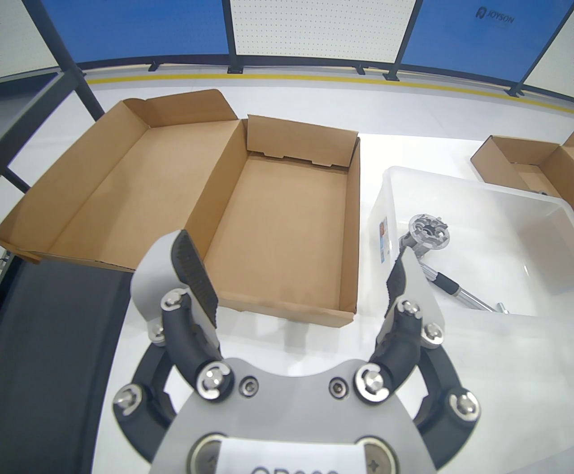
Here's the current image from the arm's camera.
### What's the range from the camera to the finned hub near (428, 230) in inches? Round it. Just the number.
12

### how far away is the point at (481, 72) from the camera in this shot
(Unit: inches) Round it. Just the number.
71

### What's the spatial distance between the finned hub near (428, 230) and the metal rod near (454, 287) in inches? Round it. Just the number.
3

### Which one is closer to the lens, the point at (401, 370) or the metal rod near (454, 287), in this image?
point at (401, 370)

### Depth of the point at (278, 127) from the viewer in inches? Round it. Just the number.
15

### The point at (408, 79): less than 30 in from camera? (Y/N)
N.

